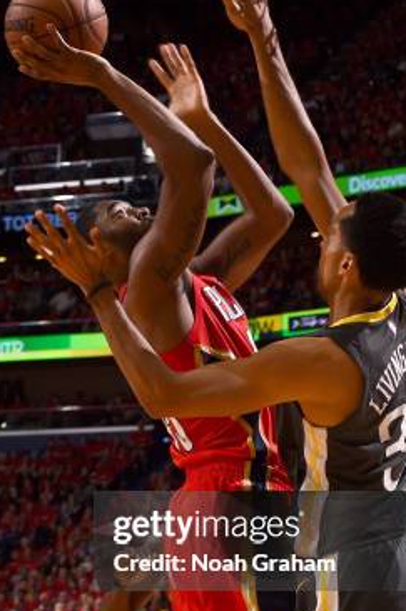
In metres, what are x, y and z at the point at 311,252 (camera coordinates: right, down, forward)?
(1.93, -0.93, 25.54)

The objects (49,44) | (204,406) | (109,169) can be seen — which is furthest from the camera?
(109,169)

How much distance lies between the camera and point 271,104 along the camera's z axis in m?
4.35

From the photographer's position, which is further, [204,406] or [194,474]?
[194,474]

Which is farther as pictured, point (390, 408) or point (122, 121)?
point (122, 121)

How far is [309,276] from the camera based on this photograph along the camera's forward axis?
24.3 metres

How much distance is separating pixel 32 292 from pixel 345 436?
2420cm

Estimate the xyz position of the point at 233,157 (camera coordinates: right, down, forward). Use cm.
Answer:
(10, -49, 476)

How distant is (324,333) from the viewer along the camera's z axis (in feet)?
11.2

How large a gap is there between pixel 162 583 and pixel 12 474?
19932 millimetres

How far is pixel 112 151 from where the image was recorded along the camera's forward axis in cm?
2608

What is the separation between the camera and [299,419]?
3.73m

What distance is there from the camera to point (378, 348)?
344cm

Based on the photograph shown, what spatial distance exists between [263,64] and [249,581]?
1.58 metres

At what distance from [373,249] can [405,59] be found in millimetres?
22499

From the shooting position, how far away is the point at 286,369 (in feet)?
10.8

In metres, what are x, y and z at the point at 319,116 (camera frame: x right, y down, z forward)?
(2.03, -3.28, 24.99)

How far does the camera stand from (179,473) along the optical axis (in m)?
22.6

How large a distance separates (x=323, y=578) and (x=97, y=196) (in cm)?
2065

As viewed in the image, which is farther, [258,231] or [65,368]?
[65,368]

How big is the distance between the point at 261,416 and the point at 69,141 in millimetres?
23115

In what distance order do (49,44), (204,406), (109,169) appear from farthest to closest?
1. (109,169)
2. (49,44)
3. (204,406)

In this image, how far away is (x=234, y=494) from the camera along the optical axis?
436cm
